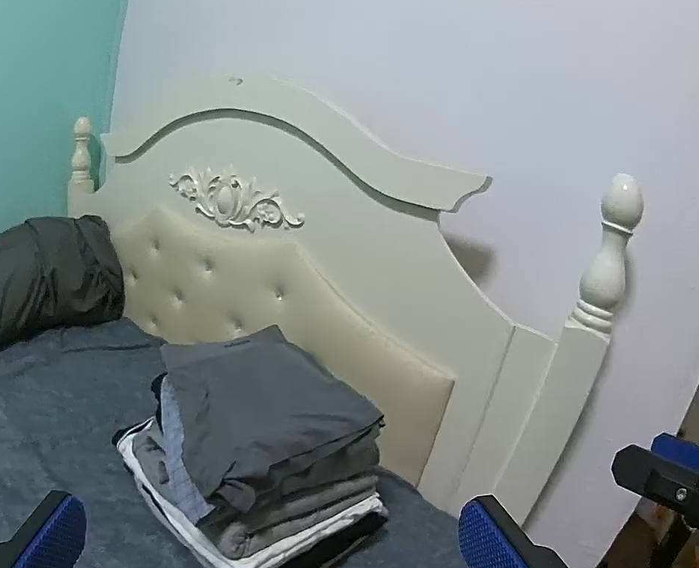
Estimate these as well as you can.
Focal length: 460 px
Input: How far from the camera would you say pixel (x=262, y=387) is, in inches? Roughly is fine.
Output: Around 20 in.
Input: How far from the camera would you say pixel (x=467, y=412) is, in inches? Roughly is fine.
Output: Around 27 in.
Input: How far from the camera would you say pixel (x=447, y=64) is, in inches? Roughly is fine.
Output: Around 28 in.
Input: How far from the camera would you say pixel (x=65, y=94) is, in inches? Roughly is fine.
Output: Around 45 in.
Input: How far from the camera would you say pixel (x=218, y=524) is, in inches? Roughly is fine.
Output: Around 17 in.
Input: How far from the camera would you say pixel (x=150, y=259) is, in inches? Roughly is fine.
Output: Around 40 in.
